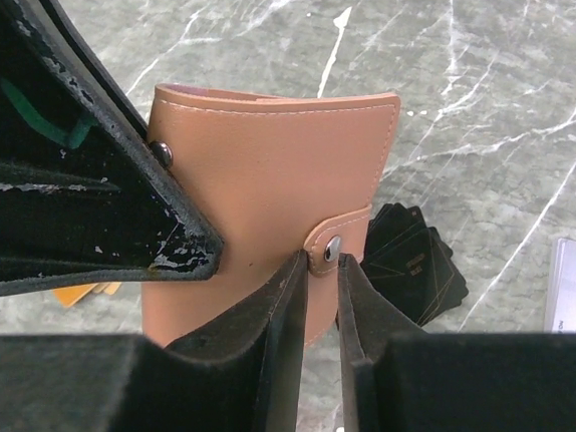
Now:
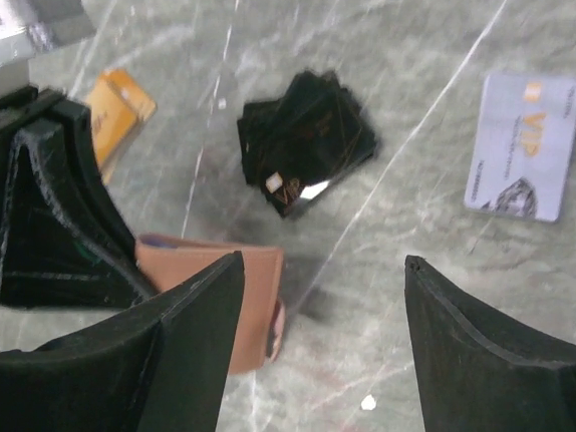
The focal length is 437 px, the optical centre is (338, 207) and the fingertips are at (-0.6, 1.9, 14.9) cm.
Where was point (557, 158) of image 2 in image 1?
out of view
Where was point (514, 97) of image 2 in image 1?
out of view
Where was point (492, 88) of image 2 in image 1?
[567, 255]
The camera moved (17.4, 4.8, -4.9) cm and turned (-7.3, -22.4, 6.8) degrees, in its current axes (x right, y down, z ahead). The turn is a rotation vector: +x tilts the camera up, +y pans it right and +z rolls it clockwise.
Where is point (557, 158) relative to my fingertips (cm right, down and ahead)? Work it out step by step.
Same point in image 1: out of view, so can't triangulate
Estimated depth ≈ 25.7 cm
Right of the camera = (x - centre x) · depth / focal length = (557 - 338) · 25.7 / 437 = 12.9 cm
Down from the camera = (y - centre y) · depth / focal length = (158 - 207) · 25.7 / 437 = -2.9 cm
Offset = (right, down, depth) - fingertips = (12.9, -2.9, 25.7) - (-0.6, 1.9, 14.9) = (13.5, -4.8, 10.8) cm
Between the fingers? no
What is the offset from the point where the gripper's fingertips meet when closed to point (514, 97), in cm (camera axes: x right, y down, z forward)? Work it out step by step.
Same point in image 1: out of view, so can't triangulate
Estimated depth ≈ 26.7 cm
Right of the camera = (x - centre x) · depth / focal length = (514 - 338) · 26.7 / 437 = 10.8 cm
Down from the camera = (y - centre y) · depth / focal length = (97 - 207) · 26.7 / 437 = -6.7 cm
Offset = (right, down, depth) - fingertips = (10.8, -6.7, 26.7) - (-0.6, 1.9, 14.9) = (11.4, -8.6, 11.8) cm
Between the fingers? no
